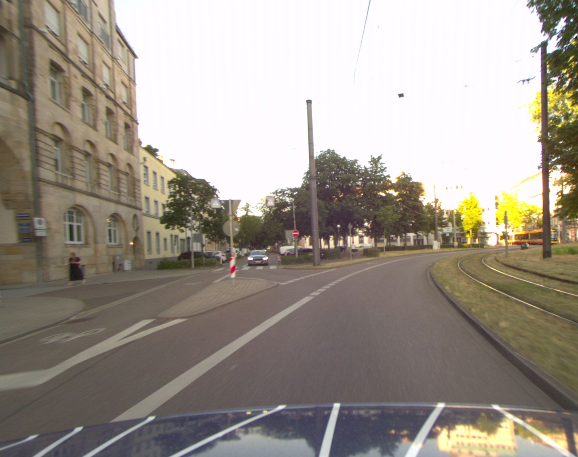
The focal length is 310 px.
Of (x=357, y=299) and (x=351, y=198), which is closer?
(x=357, y=299)

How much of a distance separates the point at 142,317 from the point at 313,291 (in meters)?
5.06

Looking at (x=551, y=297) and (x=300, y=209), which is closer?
(x=551, y=297)

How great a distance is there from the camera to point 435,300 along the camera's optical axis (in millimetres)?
7913

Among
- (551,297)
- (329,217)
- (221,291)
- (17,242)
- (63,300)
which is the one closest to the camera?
(551,297)

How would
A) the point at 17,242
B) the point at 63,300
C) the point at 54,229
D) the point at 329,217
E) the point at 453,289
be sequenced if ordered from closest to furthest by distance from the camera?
the point at 453,289 < the point at 63,300 < the point at 17,242 < the point at 54,229 < the point at 329,217

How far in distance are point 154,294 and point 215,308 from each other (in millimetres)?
5661

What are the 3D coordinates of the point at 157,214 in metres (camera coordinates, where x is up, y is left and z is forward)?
(1.26, 12.67, 33.68)

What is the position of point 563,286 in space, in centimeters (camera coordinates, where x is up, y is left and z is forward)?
(-177, -852, 823)

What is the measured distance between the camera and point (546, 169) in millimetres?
13853

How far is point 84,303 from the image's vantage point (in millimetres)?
11667

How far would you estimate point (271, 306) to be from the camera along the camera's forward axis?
845 centimetres

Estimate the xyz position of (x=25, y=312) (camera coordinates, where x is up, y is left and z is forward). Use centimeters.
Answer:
(-248, 748, 1019)

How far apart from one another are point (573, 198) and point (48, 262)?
26094 millimetres

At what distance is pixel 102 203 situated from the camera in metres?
24.9

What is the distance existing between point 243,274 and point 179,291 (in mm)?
6431

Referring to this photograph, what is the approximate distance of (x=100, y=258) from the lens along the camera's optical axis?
23909mm

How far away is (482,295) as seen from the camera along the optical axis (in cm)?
786

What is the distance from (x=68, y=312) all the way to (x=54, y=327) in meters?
1.96

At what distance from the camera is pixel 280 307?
327 inches

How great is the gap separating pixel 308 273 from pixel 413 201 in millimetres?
33778

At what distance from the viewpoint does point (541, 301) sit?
21.4 ft
